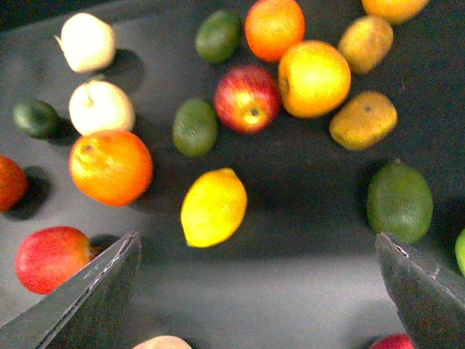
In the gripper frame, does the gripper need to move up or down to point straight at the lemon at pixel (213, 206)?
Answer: down
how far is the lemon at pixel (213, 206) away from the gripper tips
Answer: 20.1 centimeters
